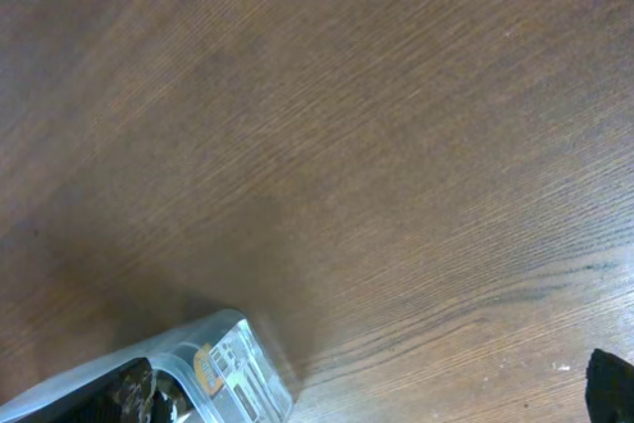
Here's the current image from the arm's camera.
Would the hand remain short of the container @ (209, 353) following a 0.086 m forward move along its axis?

yes

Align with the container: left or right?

left

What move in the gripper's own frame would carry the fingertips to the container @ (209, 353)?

left 0.107 m, then down 0.135 m, then forward 0.164 m

